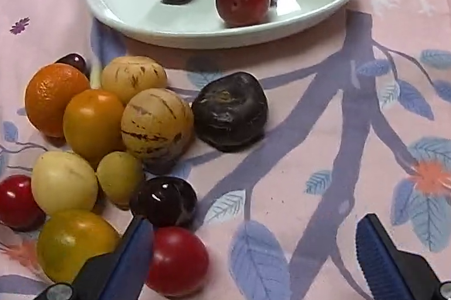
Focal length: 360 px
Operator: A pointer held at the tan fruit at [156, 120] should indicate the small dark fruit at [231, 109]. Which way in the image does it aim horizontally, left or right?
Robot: right
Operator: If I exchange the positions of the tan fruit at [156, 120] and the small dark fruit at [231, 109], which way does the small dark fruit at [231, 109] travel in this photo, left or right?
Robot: left
